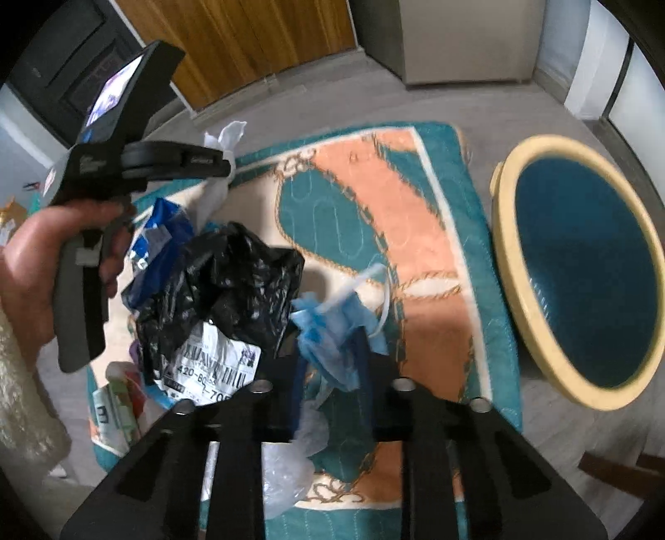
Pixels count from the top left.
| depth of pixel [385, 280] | 7 in |
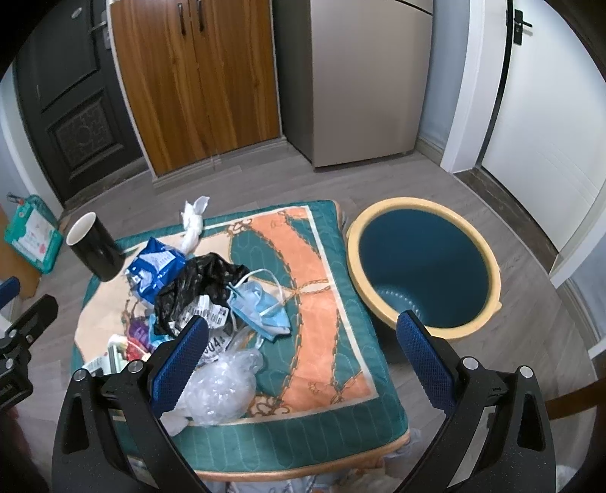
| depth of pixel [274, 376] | 9 in |
